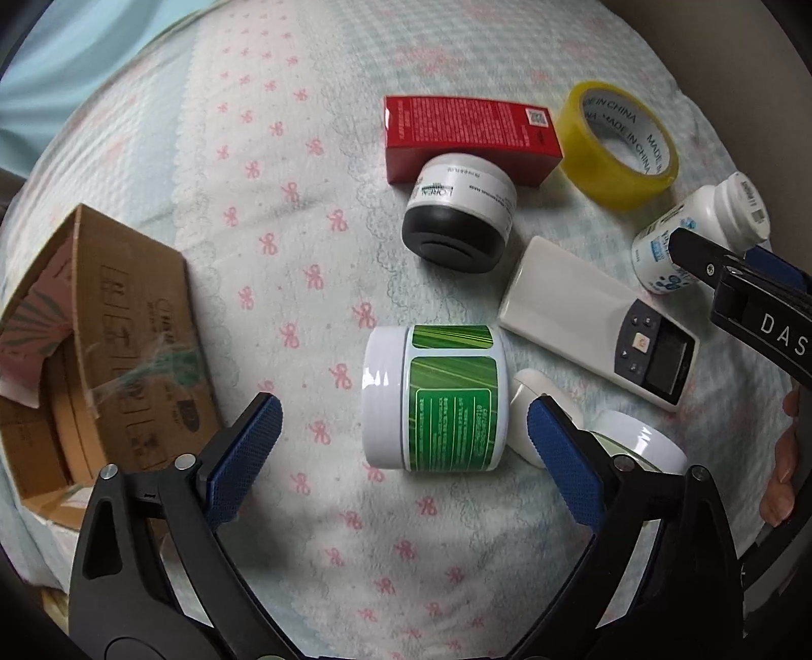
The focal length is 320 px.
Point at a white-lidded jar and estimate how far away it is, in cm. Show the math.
Pixel: (435, 386)
Opposite edges: (362, 398), (508, 398)
Span in the image = 508 − 362 = 146 px
Actual span ≈ 6.0 cm
Distance = focal length × actual span ÷ span in the image = 320 × 6.0 ÷ 146 = 13.2 cm
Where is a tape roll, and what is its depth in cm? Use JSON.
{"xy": [596, 108], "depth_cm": 16.9}
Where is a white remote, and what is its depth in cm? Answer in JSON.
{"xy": [565, 305], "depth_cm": 16.6}
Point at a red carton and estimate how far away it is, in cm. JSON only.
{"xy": [508, 134], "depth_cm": 14.4}
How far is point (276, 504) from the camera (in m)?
0.165
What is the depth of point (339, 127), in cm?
20.3
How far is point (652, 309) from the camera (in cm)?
15.7
